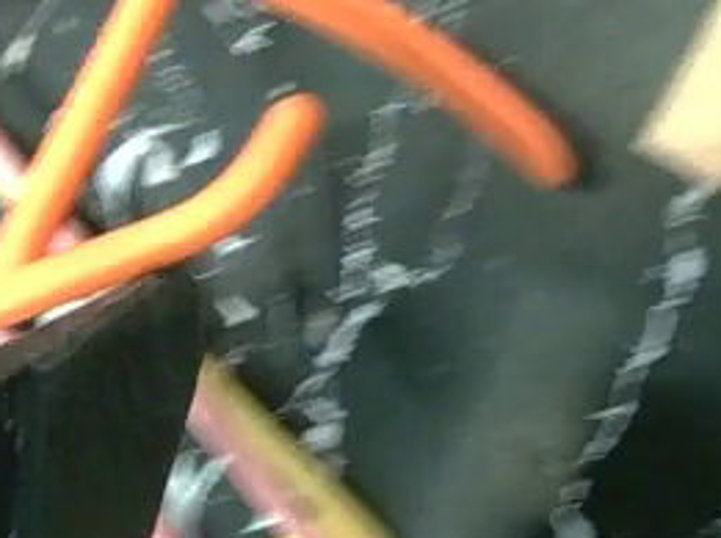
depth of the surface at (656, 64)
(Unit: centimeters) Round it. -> Maybe 15 cm.
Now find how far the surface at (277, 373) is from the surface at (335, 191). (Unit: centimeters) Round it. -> ~3 cm
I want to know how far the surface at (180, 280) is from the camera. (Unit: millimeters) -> It's 152 mm away.
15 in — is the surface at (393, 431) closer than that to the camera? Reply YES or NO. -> YES
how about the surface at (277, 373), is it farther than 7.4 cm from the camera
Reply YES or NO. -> YES
